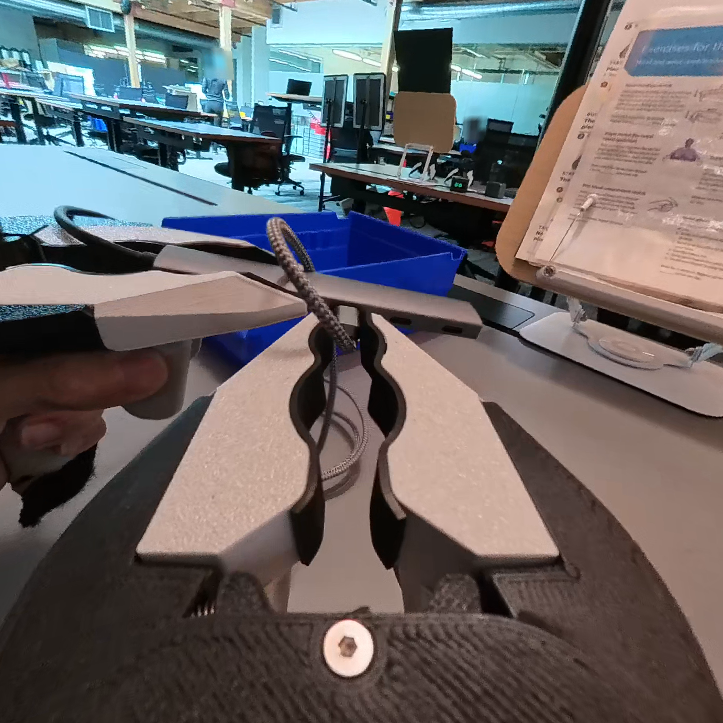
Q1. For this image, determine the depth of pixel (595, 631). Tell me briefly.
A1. From the viewpoint of this photo, pixel (595, 631) is 6 cm away.

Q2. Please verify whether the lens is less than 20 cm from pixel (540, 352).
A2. no

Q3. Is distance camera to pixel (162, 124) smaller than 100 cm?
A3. no

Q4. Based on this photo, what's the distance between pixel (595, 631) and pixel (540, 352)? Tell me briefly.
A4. The direct distance between pixel (595, 631) and pixel (540, 352) works out to 51 cm.

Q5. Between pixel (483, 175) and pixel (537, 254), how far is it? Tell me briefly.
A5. The Euclidean distance from pixel (537, 254) to pixel (483, 175) measures 240 cm.

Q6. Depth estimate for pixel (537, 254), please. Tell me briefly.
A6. Pixel (537, 254) lies at roughly 46 cm from the camera.

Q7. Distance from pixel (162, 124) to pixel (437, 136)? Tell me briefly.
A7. distance from pixel (437, 136) to pixel (162, 124) is roughly 230 cm

